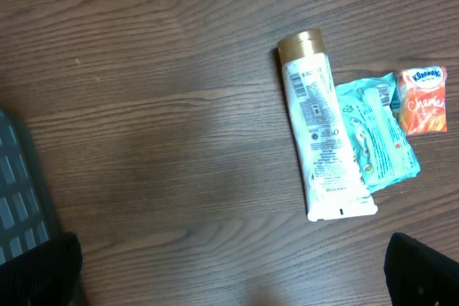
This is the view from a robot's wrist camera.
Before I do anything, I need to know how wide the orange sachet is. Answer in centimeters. 5
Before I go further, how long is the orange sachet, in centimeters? 7
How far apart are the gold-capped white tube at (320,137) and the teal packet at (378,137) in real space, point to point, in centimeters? 7
